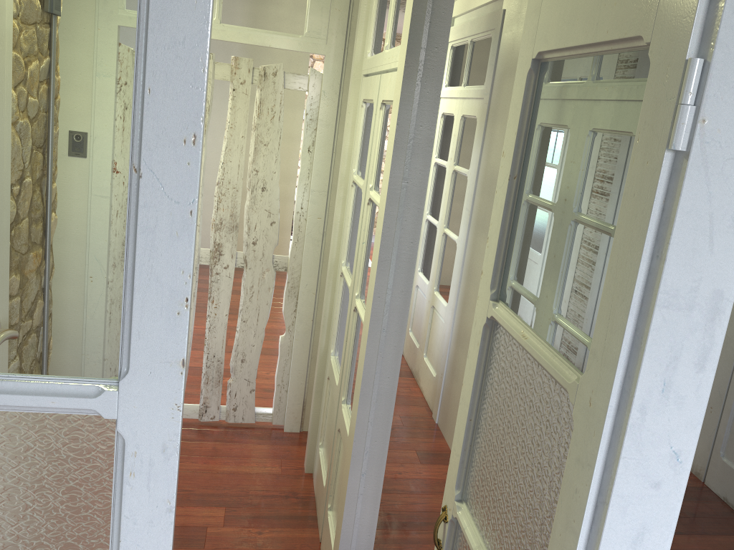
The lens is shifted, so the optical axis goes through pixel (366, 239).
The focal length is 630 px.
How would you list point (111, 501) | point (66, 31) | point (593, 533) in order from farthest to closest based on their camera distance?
point (593, 533)
point (111, 501)
point (66, 31)

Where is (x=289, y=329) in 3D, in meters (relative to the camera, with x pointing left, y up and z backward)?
(0.45, -0.53, -3.70)

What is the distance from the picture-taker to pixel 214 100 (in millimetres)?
6720

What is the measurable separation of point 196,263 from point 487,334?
2.58 meters

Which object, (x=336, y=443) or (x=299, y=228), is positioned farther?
(x=299, y=228)

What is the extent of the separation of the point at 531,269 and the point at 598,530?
1.38 ft

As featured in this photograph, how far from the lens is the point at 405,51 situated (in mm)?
1820

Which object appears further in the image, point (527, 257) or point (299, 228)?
point (299, 228)

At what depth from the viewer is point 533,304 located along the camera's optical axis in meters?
1.06

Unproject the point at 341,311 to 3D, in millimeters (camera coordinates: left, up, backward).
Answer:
(123, -350, -3070)

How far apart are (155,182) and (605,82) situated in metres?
0.63

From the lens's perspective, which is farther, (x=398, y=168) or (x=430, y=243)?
(x=430, y=243)

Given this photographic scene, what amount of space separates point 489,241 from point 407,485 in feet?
8.30

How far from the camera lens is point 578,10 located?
97cm

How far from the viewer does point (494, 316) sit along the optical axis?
3.88ft

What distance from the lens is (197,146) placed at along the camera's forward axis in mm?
633

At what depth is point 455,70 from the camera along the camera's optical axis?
4800 millimetres

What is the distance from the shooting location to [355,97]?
299 centimetres

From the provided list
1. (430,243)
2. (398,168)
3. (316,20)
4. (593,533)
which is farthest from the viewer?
(430,243)

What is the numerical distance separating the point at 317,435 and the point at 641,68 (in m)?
2.86

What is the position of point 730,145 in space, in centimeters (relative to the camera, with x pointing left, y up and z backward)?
(-40, 11, -71)

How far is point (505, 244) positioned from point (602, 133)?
35cm

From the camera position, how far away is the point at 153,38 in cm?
61
